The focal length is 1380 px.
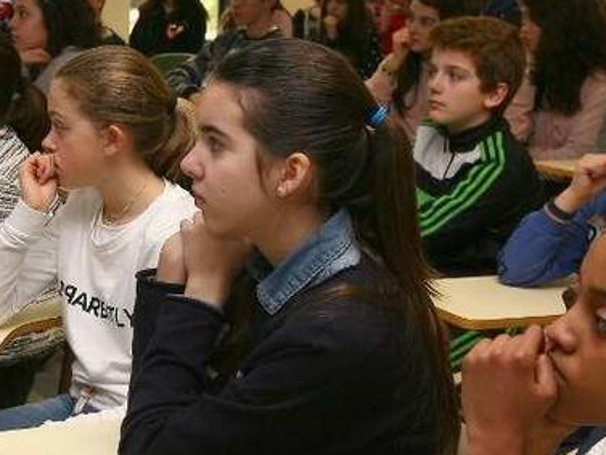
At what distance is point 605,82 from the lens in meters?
4.60

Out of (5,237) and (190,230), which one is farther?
(5,237)

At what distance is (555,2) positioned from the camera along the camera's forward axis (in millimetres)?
4787

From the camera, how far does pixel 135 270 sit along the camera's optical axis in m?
2.31

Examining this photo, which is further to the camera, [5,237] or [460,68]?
[460,68]

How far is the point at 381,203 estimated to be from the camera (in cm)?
177

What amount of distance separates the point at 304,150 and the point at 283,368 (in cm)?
30

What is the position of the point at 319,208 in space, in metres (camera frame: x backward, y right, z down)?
(-1.78, 0.02, -0.02)

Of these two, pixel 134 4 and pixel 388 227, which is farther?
pixel 134 4

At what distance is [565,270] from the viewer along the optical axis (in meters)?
2.88

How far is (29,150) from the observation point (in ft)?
9.50

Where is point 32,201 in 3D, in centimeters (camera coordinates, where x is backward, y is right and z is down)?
(-246, -49, -5)

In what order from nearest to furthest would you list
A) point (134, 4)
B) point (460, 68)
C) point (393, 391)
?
point (393, 391), point (460, 68), point (134, 4)

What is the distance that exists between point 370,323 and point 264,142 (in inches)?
11.2

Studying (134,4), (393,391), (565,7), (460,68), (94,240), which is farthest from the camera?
(134,4)

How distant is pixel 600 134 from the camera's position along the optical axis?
4.46 metres

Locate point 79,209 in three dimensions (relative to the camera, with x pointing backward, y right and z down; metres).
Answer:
(-2.44, -0.40, -0.03)

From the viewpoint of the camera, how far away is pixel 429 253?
3.16 m

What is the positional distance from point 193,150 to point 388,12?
645 cm

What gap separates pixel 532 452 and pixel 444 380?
0.40 meters

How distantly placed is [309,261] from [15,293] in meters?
0.90

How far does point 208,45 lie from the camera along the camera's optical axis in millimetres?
6456

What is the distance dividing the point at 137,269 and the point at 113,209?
0.14 m
